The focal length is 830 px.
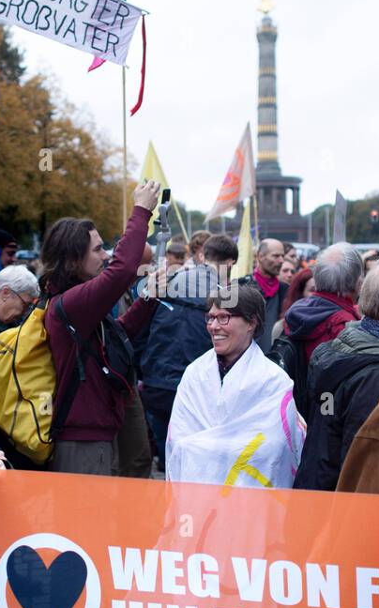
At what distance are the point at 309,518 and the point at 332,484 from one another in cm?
73

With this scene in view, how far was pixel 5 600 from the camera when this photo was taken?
2.38 meters

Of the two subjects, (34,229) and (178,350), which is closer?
(178,350)

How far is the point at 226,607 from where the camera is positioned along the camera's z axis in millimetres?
2360

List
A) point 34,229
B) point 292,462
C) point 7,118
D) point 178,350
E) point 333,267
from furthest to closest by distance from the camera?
point 34,229 > point 7,118 > point 178,350 > point 333,267 > point 292,462

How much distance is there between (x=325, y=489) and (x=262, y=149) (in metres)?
75.4

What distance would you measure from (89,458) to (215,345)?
805 millimetres

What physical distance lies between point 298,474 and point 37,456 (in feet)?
3.98

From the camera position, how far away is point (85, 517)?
2.37 meters

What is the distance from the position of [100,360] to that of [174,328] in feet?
5.62

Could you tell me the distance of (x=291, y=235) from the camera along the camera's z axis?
3013 inches

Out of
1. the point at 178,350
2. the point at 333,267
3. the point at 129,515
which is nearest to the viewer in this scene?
the point at 129,515

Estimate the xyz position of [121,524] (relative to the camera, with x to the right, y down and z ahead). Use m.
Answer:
(-0.19, 0.63, 2.36)

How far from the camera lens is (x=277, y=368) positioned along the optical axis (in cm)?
333

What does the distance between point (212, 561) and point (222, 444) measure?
0.88 m

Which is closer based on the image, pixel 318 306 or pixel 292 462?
pixel 292 462

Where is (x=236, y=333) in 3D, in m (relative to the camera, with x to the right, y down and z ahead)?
(0.19, 0.12, 3.42)

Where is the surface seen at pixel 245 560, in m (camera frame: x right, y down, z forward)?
(0.16, 0.73, 2.34)

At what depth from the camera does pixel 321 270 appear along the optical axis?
420 cm

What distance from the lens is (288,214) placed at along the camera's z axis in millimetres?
76084

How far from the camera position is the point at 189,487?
7.86ft

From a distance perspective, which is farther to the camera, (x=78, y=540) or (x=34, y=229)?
(x=34, y=229)

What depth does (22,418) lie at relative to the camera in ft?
12.0
